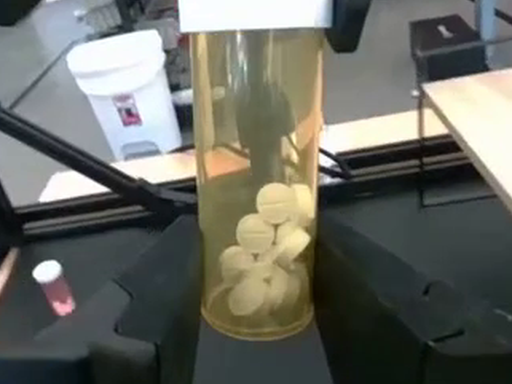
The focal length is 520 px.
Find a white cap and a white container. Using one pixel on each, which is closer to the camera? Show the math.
White cap: at (251, 7), depth ≈ 8.1 cm
White container: at (115, 64), depth ≈ 235.2 cm
Depths: 8.1 < 235.2
Answer: white cap
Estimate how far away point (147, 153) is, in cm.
263.6
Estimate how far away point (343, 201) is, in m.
0.608
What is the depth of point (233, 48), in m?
0.084
